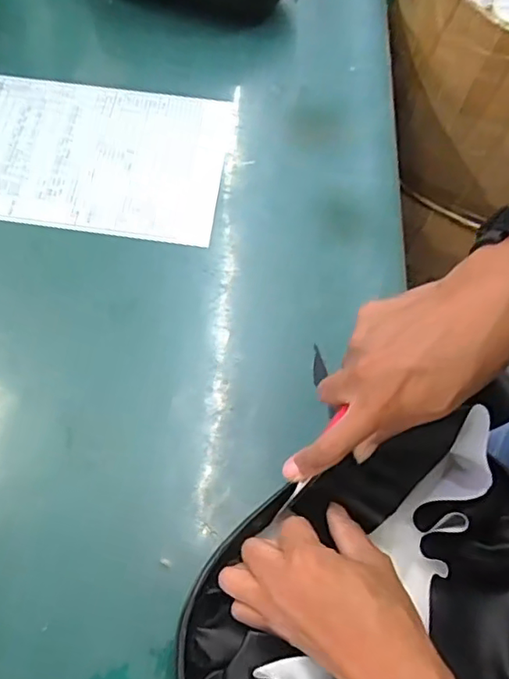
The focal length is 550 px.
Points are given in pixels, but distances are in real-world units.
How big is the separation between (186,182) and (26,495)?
1.215 ft

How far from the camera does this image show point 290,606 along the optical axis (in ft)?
0.976

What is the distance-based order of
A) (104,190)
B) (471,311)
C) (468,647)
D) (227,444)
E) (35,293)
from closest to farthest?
(471,311)
(468,647)
(227,444)
(35,293)
(104,190)

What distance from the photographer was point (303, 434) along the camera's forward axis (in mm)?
472

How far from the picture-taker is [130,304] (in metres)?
0.518

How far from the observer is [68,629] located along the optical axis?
36.1 cm

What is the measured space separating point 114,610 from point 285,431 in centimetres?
20.4

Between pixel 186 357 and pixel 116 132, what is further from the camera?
pixel 116 132

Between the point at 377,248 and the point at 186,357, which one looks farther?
the point at 377,248

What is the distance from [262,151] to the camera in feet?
2.143

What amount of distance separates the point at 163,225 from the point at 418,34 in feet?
1.481

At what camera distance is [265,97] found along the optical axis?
27.35 inches

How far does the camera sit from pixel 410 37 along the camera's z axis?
0.817 m

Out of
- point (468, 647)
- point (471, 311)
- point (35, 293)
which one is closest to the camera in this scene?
point (471, 311)

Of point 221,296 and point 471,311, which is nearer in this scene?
point 471,311

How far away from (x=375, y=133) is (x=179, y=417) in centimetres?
42.6

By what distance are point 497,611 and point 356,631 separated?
136 mm

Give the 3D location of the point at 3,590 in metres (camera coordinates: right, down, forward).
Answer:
(-0.188, 0.188, 0.363)

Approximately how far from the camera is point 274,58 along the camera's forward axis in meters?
0.736

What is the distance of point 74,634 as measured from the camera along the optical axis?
1.185 feet

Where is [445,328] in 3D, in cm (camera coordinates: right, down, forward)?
(9.8, -0.3, 31.6)

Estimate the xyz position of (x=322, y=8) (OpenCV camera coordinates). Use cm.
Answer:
(7.7, -41.5, 81.1)

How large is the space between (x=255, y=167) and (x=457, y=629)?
1.582 feet
